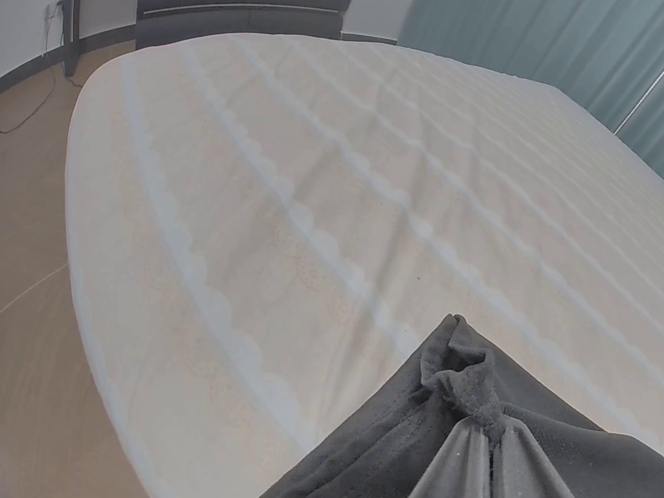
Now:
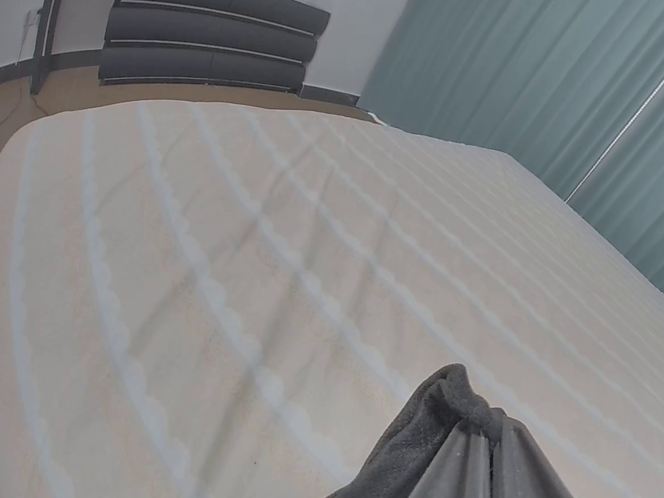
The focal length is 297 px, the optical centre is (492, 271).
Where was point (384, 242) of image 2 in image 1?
[479, 142]
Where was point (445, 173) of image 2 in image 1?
[508, 98]
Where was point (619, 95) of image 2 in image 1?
[663, 29]
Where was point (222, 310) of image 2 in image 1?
[371, 174]
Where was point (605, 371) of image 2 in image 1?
out of view
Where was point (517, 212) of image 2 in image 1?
[574, 135]
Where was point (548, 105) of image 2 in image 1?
[592, 40]
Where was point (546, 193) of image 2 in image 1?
[596, 124]
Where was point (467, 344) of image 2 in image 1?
[558, 221]
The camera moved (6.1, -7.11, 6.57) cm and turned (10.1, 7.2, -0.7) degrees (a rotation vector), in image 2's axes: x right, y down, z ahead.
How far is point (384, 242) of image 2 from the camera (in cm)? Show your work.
In image 1: (479, 142)
Lens distortion: too large to triangulate
Depth ≈ 33.3 cm
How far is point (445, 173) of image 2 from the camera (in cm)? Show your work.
In image 1: (508, 98)
Lens distortion: too large to triangulate
Depth ≈ 62.3 cm
